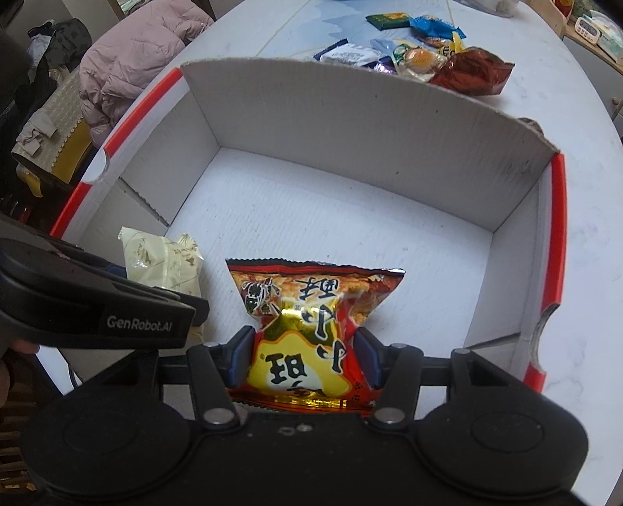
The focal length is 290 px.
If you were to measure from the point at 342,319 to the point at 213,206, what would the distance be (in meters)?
0.178

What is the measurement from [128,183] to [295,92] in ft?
0.463

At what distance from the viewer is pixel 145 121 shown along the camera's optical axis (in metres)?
0.174

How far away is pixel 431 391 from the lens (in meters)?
0.175

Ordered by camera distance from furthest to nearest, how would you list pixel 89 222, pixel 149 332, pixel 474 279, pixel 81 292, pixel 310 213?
pixel 310 213, pixel 474 279, pixel 89 222, pixel 149 332, pixel 81 292

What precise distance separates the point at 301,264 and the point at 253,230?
0.333ft

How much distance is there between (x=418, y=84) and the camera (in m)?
0.129

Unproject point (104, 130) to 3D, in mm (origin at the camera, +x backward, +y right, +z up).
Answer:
(-827, -776, 519)

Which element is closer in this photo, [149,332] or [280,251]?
[149,332]

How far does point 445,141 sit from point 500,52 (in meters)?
0.382

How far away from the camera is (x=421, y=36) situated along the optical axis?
0.997 feet

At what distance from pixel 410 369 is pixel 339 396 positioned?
50 millimetres

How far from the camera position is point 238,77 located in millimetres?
177

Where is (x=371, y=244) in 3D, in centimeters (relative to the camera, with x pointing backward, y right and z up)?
(-21.6, 5.0, 1.5)

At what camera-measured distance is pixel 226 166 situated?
0.265 metres

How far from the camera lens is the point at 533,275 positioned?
0.109 metres

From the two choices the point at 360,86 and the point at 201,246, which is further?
the point at 201,246

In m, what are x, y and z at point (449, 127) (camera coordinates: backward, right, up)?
(-0.143, 0.086, 0.082)

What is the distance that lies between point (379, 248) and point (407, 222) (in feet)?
0.107

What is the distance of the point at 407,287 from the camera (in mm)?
202

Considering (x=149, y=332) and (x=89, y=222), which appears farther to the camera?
(x=89, y=222)

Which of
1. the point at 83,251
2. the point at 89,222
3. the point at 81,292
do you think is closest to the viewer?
the point at 81,292

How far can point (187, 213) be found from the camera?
25.4 cm
